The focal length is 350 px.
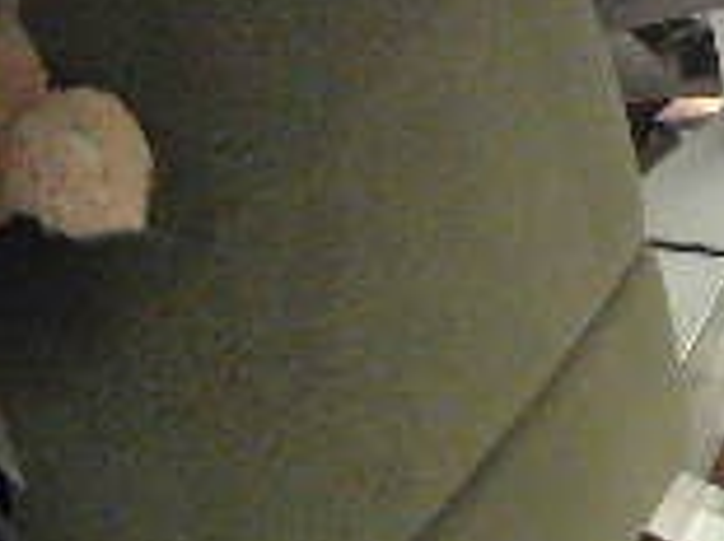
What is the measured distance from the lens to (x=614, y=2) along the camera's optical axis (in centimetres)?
288.7

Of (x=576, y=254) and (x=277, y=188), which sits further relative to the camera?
(x=576, y=254)

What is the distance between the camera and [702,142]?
114.06 inches

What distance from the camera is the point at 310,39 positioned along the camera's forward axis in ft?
0.523

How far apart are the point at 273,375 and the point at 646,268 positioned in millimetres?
368

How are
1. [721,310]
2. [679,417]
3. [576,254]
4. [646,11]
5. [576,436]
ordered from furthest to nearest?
[646,11] > [721,310] > [679,417] > [576,436] > [576,254]

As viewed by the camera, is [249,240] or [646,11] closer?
[249,240]

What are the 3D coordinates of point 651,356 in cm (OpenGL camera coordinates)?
(33.7, -12.2, -32.9)

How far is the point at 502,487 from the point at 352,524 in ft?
0.423

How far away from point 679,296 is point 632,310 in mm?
2249

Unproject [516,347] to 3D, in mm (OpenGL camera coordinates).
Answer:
(106, -59, -240)

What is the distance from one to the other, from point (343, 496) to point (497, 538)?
17.1 centimetres

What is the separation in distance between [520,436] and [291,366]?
0.189 metres

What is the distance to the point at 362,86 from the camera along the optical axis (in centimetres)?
17.2

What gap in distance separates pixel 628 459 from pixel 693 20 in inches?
264.88

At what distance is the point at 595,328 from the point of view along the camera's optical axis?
0.274 m

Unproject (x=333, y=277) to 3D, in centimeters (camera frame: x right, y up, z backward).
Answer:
(-1.4, -0.3, -18.7)

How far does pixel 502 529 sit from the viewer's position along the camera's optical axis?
0.877 feet

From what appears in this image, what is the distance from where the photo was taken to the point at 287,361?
18.5 centimetres

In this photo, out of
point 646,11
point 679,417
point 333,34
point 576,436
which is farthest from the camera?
point 646,11

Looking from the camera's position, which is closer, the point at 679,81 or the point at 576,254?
the point at 576,254

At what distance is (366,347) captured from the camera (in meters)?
0.199

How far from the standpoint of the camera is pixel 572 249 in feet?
0.811
